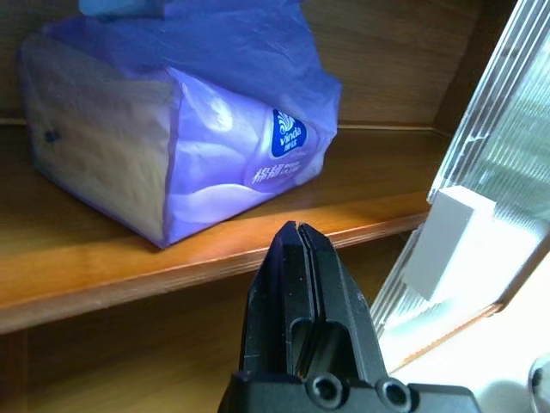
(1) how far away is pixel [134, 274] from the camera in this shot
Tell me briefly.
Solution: Around 0.132 m.
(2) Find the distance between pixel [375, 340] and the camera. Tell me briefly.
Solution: Somewhere near 0.071 m.
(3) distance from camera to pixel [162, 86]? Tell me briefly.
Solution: About 0.120 m.
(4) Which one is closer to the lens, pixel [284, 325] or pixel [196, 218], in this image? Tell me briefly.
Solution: Pixel [284, 325] is closest.
